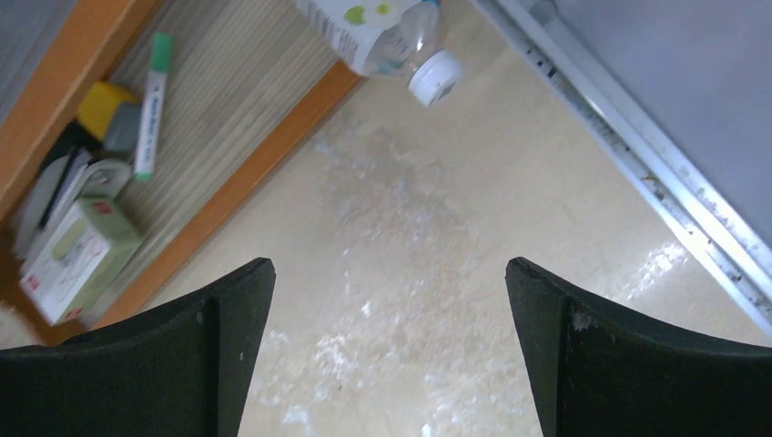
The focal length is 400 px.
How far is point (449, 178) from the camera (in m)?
0.30
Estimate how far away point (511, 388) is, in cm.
30.9
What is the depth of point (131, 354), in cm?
7.0
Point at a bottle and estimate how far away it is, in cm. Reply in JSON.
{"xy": [379, 32], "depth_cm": 20.8}
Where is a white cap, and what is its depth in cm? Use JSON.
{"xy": [441, 72], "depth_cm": 22.0}
